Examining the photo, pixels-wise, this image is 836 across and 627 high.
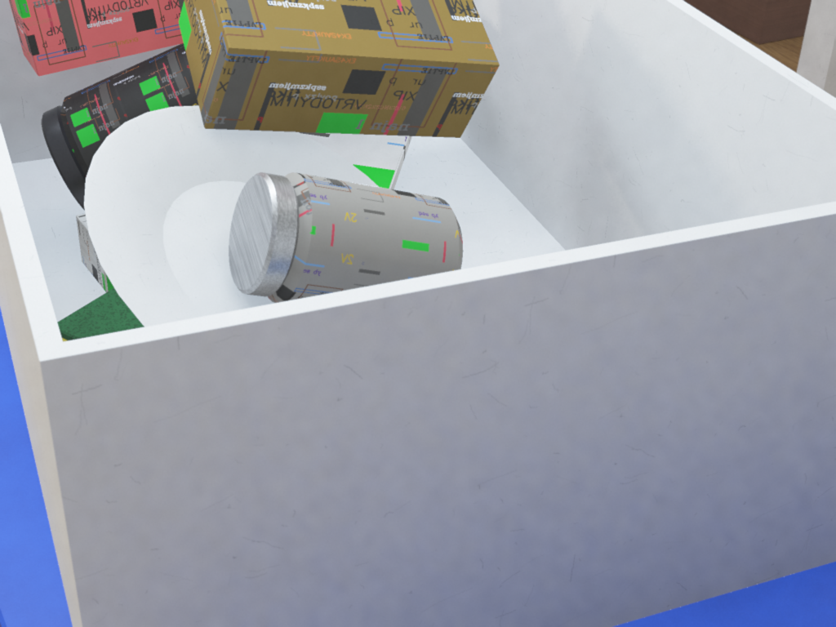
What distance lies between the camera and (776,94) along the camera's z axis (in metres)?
0.666

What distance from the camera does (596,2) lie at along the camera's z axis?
825 mm

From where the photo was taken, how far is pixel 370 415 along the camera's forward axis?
19.69 inches

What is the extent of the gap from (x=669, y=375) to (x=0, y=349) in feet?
1.492

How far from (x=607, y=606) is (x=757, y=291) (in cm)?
17.9

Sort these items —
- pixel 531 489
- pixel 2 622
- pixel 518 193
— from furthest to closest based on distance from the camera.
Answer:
1. pixel 518 193
2. pixel 2 622
3. pixel 531 489

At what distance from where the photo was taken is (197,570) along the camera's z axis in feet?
1.672

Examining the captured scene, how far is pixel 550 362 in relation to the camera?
52.1cm

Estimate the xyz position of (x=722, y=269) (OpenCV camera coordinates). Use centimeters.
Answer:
(12.6, -1.8, 53.0)

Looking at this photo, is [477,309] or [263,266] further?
[263,266]

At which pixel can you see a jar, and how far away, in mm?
(335, 237), 662 mm

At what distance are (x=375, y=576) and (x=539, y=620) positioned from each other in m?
0.102

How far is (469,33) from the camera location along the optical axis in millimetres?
780

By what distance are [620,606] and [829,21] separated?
1351 millimetres

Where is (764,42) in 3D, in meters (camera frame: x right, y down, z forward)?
(0.833, -0.650, 3.079)

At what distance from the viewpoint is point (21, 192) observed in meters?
0.977

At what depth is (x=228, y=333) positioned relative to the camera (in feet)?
1.491

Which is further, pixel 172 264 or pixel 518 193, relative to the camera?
pixel 518 193
